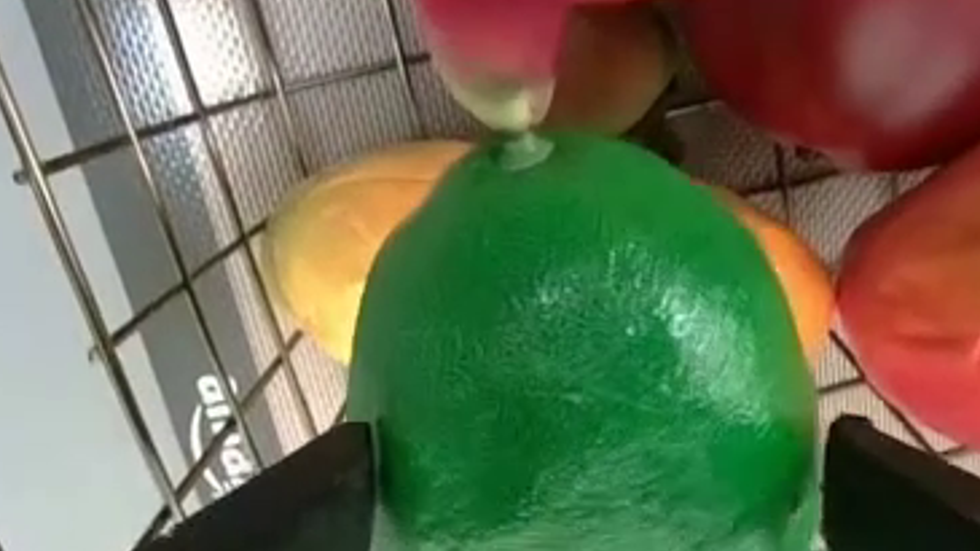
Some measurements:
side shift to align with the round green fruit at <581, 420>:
left 6 millimetres
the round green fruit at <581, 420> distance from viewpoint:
94 millimetres
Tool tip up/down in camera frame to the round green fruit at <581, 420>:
up
